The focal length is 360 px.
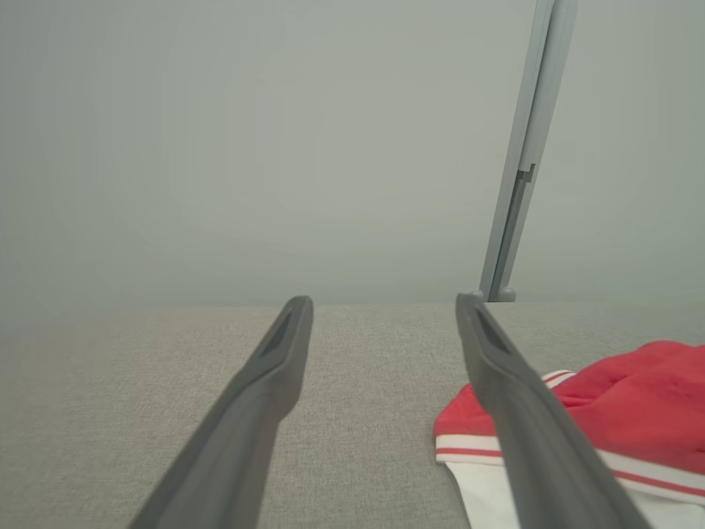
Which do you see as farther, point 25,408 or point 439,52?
point 439,52

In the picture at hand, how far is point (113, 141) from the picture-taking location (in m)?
0.580

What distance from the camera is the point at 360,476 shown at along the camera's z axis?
0.213 metres

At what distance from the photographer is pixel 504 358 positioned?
0.249 ft

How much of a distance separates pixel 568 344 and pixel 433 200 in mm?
379

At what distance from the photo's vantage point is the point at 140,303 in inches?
27.07

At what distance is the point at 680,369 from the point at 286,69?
592 mm

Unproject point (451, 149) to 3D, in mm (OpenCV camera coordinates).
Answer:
(173, -201, 624)

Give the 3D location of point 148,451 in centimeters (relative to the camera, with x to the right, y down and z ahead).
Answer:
(-13.1, 12.0, 23.5)

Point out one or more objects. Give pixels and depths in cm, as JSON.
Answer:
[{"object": "red garment", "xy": [692, 419], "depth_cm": 17.8}]

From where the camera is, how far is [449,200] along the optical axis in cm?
66.1

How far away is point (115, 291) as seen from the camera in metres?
0.677

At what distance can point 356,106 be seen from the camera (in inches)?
23.14

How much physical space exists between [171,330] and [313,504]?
25.0 centimetres

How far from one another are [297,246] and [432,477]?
511 mm

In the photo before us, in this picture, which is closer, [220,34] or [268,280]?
[220,34]

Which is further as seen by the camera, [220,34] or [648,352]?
[220,34]

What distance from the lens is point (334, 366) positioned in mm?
313
